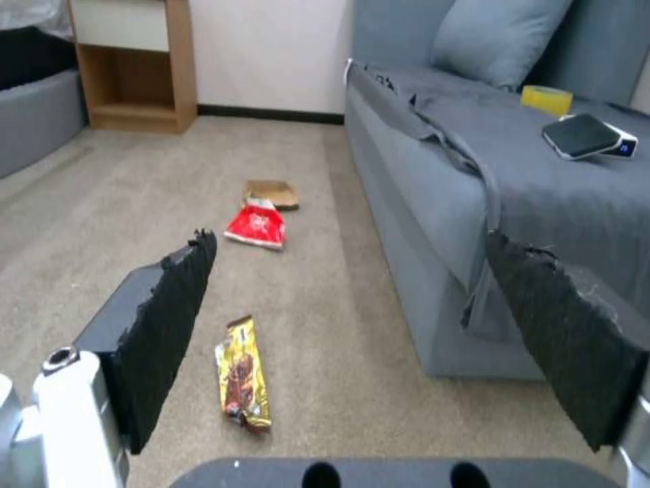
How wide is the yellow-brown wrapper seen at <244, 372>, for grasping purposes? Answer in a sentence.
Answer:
The yellow-brown wrapper seen at <244, 372> is roughly 7.7 cm across.
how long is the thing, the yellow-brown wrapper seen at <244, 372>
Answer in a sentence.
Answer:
At full length, the yellow-brown wrapper seen at <244, 372> measures close to 17.9 cm.
